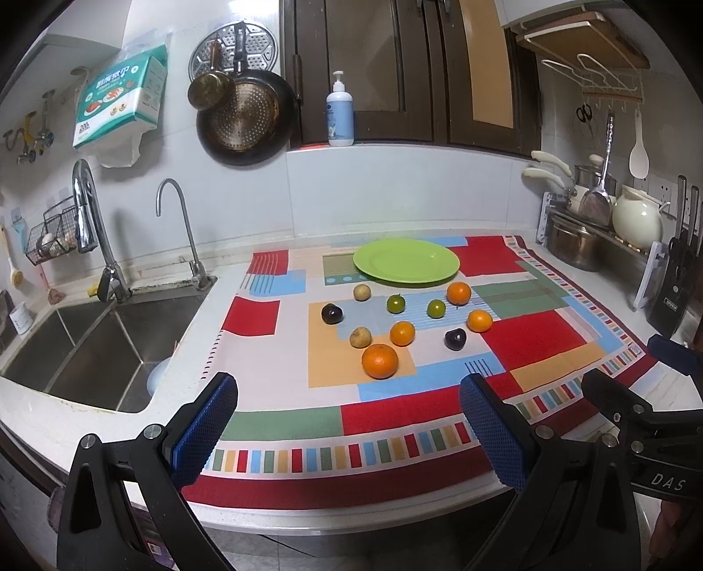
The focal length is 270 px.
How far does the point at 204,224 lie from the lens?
1.893ft

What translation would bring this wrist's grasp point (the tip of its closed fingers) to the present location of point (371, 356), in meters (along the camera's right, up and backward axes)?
(0.025, -0.029, -0.159)

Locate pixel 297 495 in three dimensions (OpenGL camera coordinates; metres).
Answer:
(-0.043, -0.167, -0.181)

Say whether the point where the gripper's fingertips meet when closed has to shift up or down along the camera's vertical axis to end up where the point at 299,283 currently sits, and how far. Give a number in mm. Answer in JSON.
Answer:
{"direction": "up", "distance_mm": 62}

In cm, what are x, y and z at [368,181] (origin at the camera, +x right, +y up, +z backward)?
(4.6, 26.8, -57.6)

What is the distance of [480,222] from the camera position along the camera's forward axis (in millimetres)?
654

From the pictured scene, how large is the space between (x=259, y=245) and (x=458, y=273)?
45.3 cm

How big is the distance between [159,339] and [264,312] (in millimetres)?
394

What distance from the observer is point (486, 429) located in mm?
78

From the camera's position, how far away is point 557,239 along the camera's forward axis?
0.565m

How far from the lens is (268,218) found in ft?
1.950

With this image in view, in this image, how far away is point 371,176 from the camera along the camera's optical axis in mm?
573

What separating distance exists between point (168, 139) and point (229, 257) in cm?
34.5

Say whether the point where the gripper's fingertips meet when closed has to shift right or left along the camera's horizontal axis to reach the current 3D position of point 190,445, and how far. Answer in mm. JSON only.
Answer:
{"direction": "left", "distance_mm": 49}

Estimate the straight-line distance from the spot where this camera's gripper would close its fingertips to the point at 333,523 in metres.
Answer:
0.148

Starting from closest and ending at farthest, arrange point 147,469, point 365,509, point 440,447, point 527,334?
point 147,469 → point 365,509 → point 440,447 → point 527,334

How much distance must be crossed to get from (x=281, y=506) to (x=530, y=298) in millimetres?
499

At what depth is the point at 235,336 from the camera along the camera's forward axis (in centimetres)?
36.6

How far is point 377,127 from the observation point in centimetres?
56.8

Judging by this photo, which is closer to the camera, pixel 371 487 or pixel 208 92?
pixel 371 487

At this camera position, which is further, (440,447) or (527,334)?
(527,334)

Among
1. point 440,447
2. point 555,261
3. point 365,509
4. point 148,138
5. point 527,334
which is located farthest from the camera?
point 555,261

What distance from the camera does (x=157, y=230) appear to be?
56.1 centimetres

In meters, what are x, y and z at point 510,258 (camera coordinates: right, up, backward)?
(0.400, 0.097, -0.577)

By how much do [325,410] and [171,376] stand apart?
220mm

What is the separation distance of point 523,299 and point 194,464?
517 millimetres
